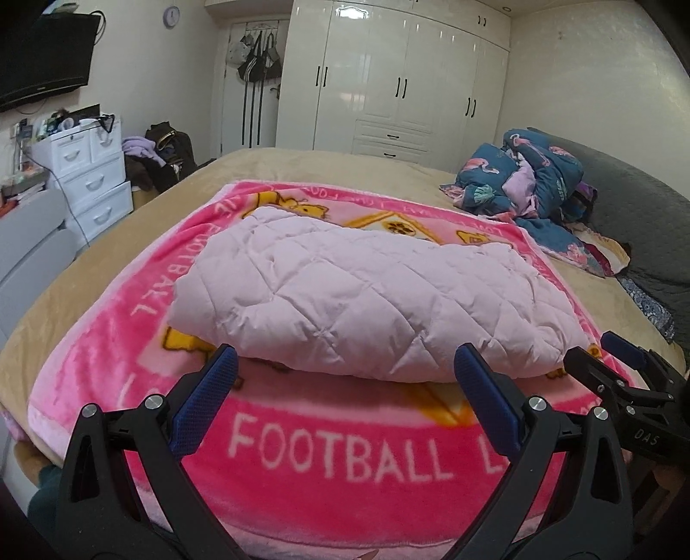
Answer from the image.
Depth estimate for the pink blanket near (337,457), please. Use m.
0.213 m
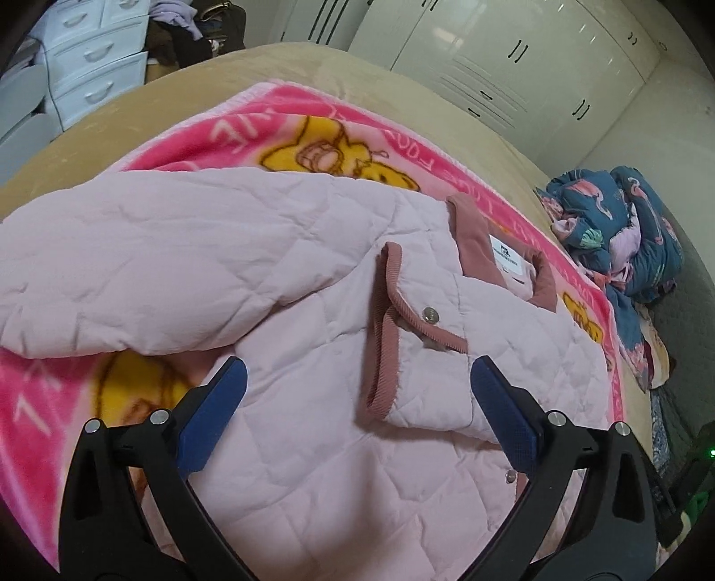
Depth estimate for the pink cartoon-bear blanket near (277,130), please. Use m.
0.311 m
